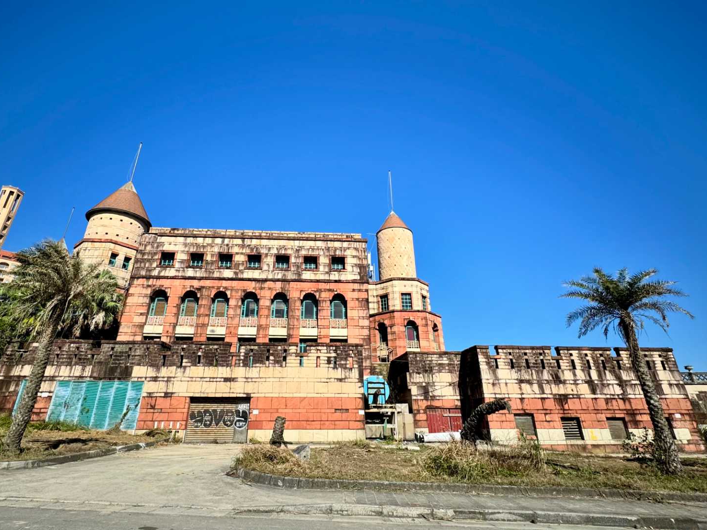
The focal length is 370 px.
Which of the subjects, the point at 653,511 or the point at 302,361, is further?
the point at 302,361

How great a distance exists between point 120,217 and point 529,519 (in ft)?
138

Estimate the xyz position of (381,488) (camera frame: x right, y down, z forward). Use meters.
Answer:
(0.75, 6.23, 10.46)

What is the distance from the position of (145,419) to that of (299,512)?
19080 millimetres

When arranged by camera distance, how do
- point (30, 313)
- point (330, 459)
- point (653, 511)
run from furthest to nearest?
1. point (30, 313)
2. point (330, 459)
3. point (653, 511)

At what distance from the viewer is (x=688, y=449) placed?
24276 mm

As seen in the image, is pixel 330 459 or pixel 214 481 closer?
pixel 214 481

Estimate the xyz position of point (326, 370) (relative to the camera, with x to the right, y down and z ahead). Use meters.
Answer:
(-1.89, 7.10, 24.93)

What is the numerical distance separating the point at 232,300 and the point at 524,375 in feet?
77.5

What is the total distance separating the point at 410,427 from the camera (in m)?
24.4

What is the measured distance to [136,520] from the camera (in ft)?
23.0

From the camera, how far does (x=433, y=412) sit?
24.8 metres

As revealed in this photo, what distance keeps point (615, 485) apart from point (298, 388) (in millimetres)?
17124

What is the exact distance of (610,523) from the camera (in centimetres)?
881

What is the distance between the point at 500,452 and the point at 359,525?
811 centimetres

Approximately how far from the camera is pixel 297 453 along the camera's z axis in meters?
14.6

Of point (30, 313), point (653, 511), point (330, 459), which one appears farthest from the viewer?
point (30, 313)

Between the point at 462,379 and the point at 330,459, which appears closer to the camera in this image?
the point at 330,459

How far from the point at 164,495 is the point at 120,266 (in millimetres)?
32950

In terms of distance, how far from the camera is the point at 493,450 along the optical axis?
14077 millimetres

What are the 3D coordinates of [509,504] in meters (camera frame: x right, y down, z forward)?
(3.84, 5.97, 9.54)

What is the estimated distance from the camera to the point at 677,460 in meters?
15.1

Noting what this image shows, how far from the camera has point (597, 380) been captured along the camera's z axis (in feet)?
81.9
